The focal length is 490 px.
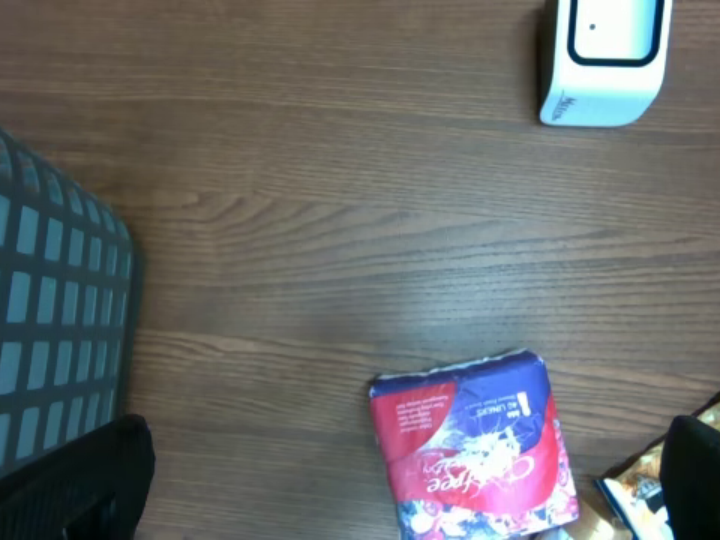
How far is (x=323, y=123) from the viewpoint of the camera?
0.45m

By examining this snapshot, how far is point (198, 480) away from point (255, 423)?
2.55 inches

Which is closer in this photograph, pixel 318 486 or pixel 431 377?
pixel 431 377

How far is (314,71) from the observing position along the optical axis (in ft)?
1.51

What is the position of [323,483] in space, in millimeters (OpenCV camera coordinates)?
(-30, 176, 403)

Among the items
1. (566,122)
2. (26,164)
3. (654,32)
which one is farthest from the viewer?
(566,122)

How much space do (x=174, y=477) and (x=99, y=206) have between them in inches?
8.89

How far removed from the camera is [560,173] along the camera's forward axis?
42.7 centimetres

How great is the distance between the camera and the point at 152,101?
46.7 cm

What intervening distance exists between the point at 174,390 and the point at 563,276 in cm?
34.7

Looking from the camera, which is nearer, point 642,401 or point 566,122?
point 642,401

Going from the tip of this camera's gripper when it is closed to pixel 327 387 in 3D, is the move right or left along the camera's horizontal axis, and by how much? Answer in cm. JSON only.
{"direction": "left", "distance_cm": 3.3}

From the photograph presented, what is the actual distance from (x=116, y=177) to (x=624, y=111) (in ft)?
1.49

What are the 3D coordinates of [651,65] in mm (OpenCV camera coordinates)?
(232, -163, 367)

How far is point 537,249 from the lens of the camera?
41.8 cm

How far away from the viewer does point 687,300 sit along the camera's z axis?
15.81 inches

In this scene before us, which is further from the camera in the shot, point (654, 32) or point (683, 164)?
point (683, 164)

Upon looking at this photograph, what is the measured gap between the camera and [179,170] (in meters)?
0.45

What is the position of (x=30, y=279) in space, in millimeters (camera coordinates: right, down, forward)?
(-177, 5, 275)

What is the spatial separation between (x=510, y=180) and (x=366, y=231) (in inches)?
5.41

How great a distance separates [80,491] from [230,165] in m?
0.40

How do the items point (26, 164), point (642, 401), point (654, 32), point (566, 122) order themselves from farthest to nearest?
point (566, 122) → point (642, 401) → point (654, 32) → point (26, 164)

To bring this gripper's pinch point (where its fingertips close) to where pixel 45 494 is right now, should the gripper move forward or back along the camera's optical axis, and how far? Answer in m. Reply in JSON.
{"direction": "back", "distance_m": 0.023}

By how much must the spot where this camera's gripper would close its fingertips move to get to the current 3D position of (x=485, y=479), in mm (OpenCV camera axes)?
(82, 114, 243)

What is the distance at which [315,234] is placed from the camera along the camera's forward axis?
435 mm

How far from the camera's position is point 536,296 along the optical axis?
41.2cm

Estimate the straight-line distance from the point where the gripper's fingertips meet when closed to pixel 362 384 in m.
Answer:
0.32
